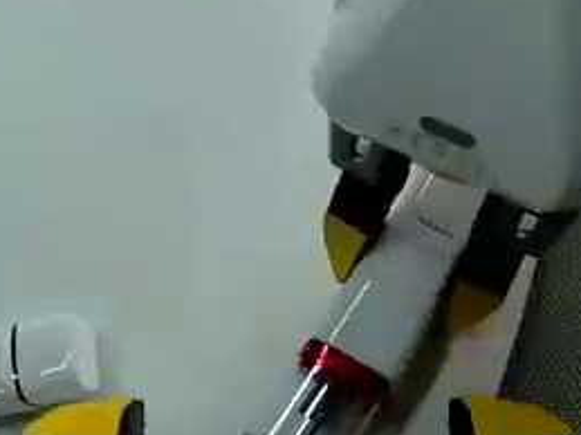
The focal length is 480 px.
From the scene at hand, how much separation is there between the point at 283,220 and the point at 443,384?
0.119m

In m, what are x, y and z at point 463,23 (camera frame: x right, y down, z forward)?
(0.026, -0.029, 0.064)

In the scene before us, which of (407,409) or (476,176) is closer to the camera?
(476,176)

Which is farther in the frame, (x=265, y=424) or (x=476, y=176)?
(x=265, y=424)

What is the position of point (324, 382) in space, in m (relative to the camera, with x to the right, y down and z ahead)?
(0.012, 0.062, 0.169)

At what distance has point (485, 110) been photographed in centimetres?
6.9

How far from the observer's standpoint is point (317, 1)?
379 millimetres

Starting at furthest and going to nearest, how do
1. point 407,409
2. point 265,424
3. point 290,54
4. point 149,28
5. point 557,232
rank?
point 149,28
point 290,54
point 407,409
point 265,424
point 557,232

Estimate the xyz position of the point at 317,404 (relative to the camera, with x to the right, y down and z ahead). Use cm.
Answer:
(1.0, 6.9, 16.5)

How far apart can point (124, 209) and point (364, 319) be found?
16.3cm

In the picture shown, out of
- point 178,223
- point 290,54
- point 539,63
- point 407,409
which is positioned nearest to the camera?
point 539,63

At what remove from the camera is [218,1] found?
0.396 m

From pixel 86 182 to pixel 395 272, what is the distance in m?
0.205

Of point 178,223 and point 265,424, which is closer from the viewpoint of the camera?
point 265,424

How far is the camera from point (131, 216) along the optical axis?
0.877ft

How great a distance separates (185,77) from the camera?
1.101 feet

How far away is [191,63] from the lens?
0.344 meters

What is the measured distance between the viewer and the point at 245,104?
0.311 m

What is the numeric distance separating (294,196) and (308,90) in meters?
0.089

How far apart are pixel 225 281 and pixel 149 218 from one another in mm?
63

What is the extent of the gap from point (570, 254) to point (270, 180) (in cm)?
17.5

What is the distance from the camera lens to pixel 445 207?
0.203 m

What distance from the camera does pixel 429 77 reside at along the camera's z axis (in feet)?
0.235
